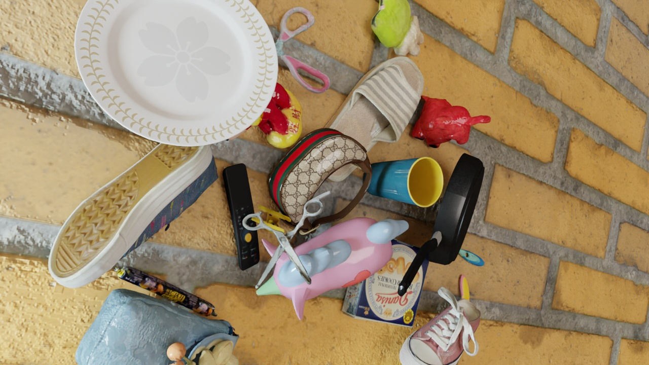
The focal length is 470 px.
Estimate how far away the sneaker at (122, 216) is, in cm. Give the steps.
Edge pixels: (49, 271), (210, 148)
Actual size parallel to the image plane ≈ 25.0 cm
Size in pixels = √((210 - 49)² + (271 - 148)²) = 203 px
Distance = focal length × actual size / size in pixels = 470 × 25.0 / 203 = 57.9 cm
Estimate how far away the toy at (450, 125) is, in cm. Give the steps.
Edge pixels: (421, 96), (489, 122)
Actual size parallel to the image plane ≈ 13.0 cm
Size in pixels = √((489 - 421)² + (122 - 96)²) = 73 px
Distance = focal length × actual size / size in pixels = 470 × 13.0 / 73 = 83.7 cm
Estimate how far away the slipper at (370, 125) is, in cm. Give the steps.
Edge pixels: (414, 63), (328, 179)
Actual size parallel to the image plane ≈ 24.1 cm
Size in pixels = √((414 - 328)² + (179 - 63)²) = 144 px
Distance = focal length × actual size / size in pixels = 470 × 24.1 / 144 = 78.7 cm
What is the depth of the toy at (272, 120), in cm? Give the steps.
Edge pixels: (296, 98), (268, 143)
Actual size parallel to the image plane ≈ 7.6 cm
Size in pixels = √((296 - 268)² + (143 - 98)²) = 53 px
Distance = focal length × actual size / size in pixels = 470 × 7.6 / 53 = 67.4 cm
